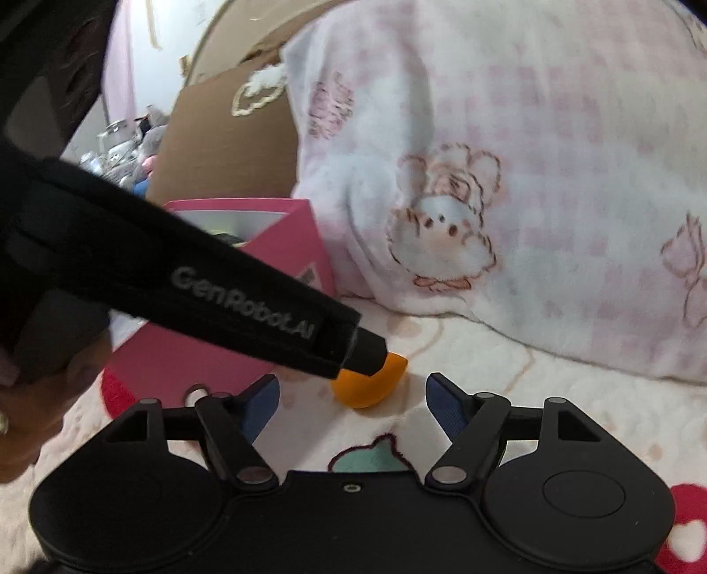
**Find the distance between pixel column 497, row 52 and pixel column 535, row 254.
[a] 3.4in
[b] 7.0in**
b

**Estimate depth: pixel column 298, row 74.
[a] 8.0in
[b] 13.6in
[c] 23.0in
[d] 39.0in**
b

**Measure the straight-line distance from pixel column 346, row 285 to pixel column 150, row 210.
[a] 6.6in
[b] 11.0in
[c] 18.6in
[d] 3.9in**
b

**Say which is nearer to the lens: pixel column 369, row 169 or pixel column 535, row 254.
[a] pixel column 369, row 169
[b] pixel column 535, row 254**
b

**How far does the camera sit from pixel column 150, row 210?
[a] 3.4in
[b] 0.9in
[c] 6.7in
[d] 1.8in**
d

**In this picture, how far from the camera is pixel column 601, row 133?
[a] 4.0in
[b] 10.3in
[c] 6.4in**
c

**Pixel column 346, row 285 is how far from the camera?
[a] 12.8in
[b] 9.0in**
a

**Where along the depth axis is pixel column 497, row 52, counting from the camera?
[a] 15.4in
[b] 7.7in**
b

